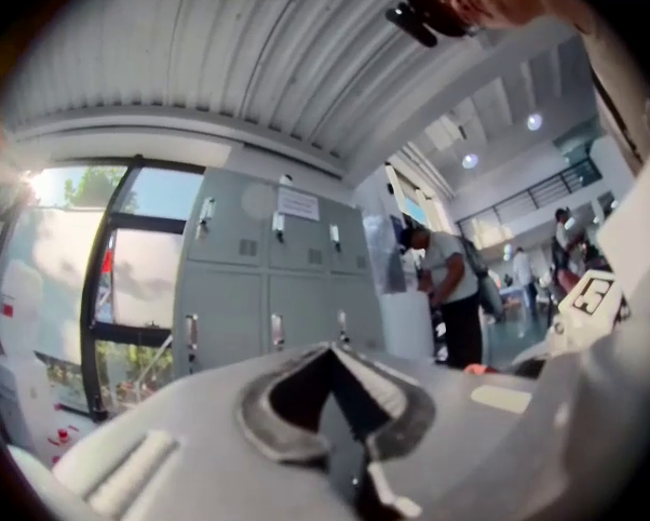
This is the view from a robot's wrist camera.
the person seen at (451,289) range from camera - 103.2 centimeters
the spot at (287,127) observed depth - 135.3 centimeters
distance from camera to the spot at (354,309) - 76.4 centimeters
